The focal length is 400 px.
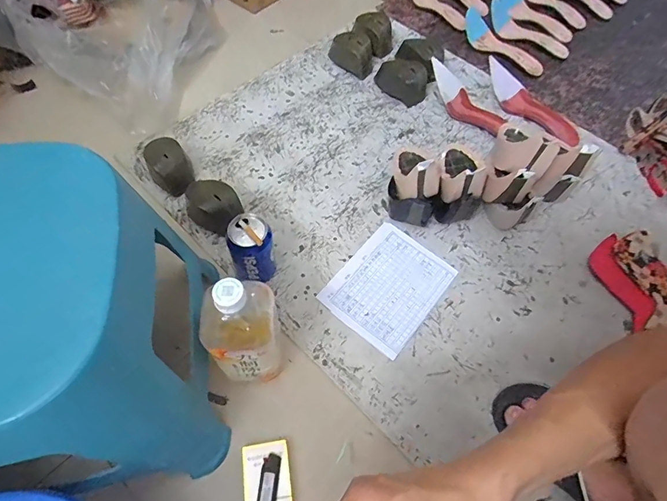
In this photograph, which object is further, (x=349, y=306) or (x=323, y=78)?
(x=323, y=78)

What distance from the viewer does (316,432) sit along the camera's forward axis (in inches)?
21.20

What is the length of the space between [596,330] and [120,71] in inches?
38.16

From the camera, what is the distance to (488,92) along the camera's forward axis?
0.881 meters

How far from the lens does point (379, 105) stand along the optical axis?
33.52 inches

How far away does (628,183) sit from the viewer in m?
0.791

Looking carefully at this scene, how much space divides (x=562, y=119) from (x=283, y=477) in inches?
33.97

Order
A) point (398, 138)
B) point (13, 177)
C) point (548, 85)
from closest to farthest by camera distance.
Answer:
1. point (13, 177)
2. point (398, 138)
3. point (548, 85)

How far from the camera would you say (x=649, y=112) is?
0.826 meters

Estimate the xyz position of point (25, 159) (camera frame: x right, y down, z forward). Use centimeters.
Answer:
(-27.4, -8.1, 34.8)

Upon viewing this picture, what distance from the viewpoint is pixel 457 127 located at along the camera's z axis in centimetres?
81.9

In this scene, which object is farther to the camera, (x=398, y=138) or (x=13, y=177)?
(x=398, y=138)

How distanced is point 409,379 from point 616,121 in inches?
29.21

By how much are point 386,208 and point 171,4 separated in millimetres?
615

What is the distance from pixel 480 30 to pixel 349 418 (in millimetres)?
954

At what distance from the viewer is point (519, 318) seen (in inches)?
24.89

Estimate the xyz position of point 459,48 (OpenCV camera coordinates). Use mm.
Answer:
(299, -481, 953)

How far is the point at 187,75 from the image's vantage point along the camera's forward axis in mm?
832

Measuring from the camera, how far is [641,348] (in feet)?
1.132

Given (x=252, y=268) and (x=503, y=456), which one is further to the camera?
(x=252, y=268)

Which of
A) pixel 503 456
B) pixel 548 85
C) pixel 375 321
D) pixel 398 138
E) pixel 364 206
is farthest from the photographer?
pixel 548 85

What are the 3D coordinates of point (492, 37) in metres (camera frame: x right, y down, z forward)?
(0.390, -0.521, 0.981)

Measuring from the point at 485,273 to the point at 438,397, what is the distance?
224 millimetres
